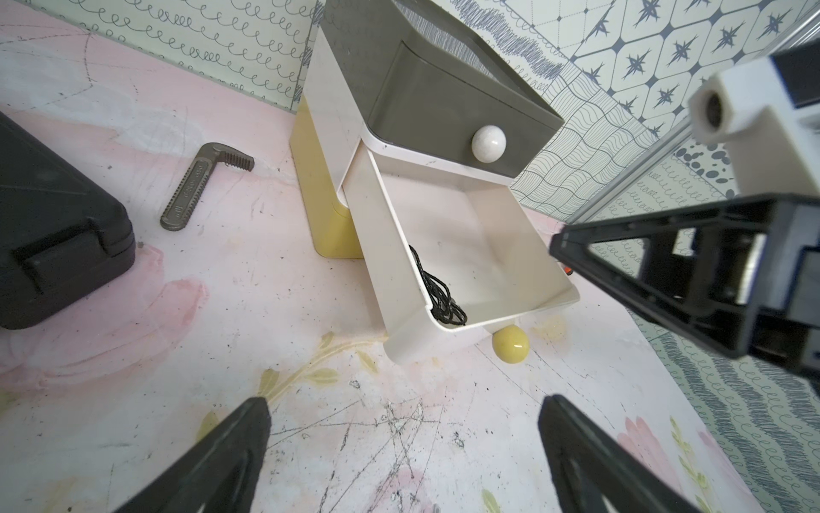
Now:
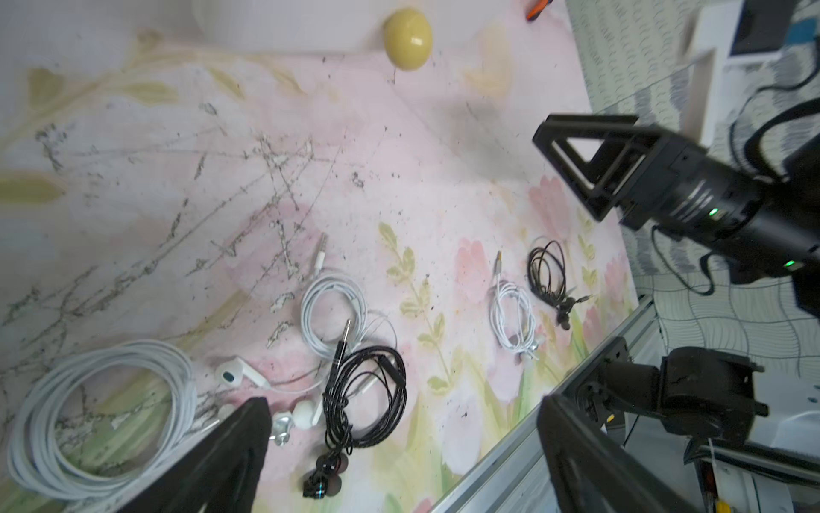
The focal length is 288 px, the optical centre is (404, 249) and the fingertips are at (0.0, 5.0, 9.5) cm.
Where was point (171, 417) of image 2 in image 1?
out of view
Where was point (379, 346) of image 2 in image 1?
out of view
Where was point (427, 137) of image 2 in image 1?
[509, 387]
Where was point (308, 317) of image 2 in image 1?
out of view
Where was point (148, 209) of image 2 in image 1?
[307, 484]
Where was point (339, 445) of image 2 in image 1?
out of view
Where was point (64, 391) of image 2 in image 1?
out of view
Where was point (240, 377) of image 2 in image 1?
out of view
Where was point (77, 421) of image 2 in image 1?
out of view
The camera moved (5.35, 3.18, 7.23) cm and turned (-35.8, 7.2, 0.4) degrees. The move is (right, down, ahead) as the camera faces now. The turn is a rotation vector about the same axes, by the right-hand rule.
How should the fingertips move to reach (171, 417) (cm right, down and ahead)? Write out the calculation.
Match in image 1: out of view, so can't triangulate
Estimated depth ≈ 15.0 cm
Right of the camera ≈ -12.2 cm
Down from the camera ≈ 8.2 cm
From the fingertips = (right, down, depth) − fingertips = (-12.2, 8.2, 15.0) − (0.0, 5.0, 9.5) = (-12.2, 3.2, 5.5) cm
If I closed now, would that point be between the fingertips? no
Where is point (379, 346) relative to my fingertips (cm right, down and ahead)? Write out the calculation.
Match in image 1: out of view, so can't triangulate
Estimated depth ≈ 22.1 cm
Right of the camera ≈ -1.9 cm
Down from the camera ≈ 7.0 cm
From the fingertips = (right, down, depth) − fingertips = (-1.9, 7.0, 22.1) − (0.0, 5.0, 9.5) = (-1.9, 2.0, 12.6) cm
If I closed now, would that point be between the fingertips? no
